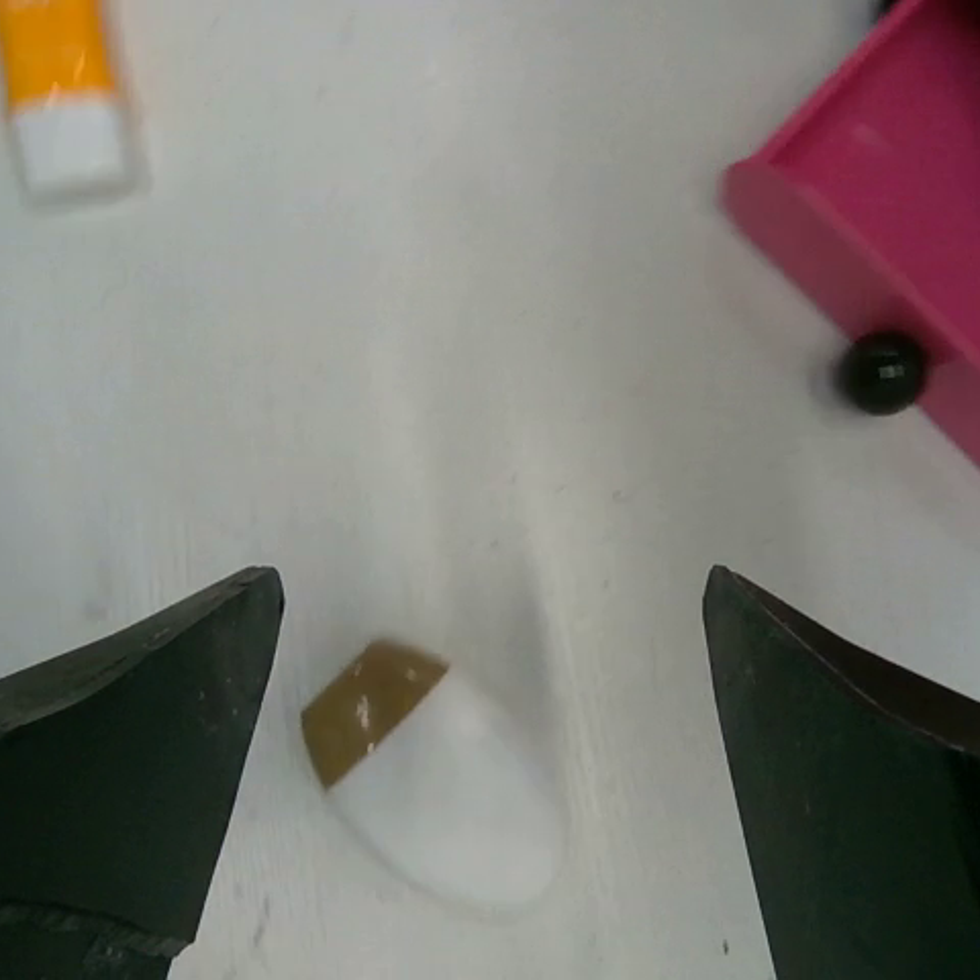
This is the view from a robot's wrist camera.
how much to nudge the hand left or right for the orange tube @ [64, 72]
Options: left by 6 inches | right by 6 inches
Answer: left by 6 inches
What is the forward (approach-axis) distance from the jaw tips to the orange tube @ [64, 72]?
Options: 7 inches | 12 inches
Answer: 7 inches
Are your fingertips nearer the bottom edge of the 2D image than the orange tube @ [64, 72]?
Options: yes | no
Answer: yes
